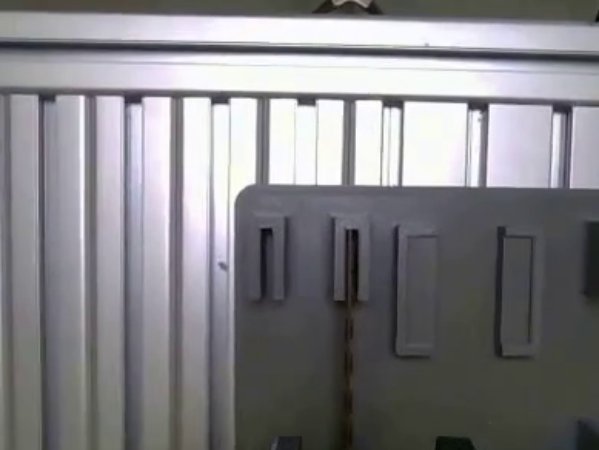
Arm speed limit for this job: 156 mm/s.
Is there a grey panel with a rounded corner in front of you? Yes, there is.
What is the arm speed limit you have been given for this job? 156 mm/s
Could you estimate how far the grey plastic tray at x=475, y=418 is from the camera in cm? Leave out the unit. 27.3
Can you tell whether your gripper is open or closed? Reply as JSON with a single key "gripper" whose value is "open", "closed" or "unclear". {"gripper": "unclear"}
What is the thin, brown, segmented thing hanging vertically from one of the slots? A thin chain or cord-like strip
